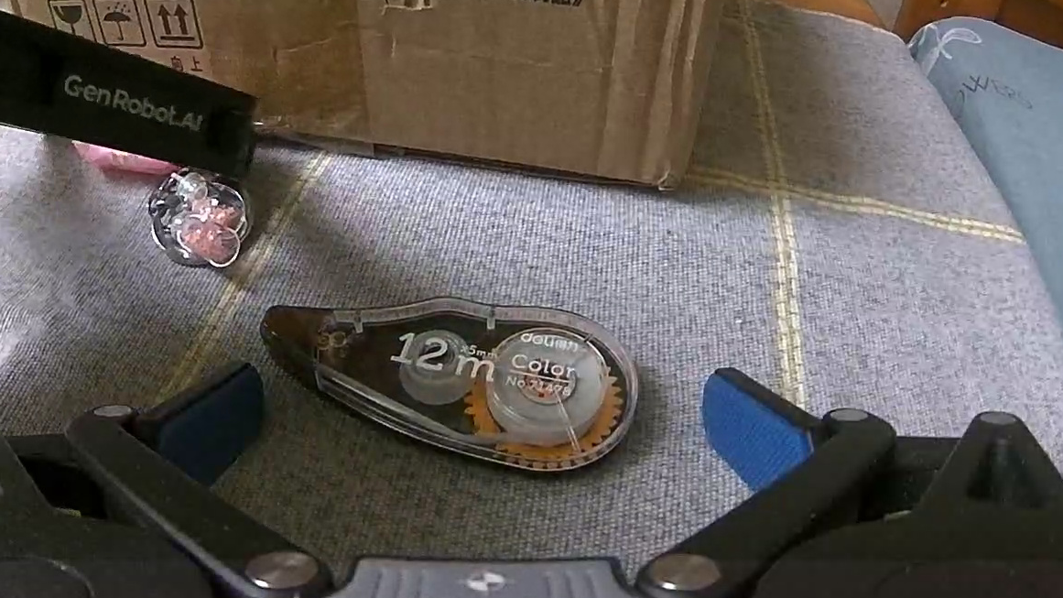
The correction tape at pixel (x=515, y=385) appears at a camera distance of 14.5cm.
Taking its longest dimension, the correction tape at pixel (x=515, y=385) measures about 8.4cm.
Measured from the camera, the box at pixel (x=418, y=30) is 18.4cm away.
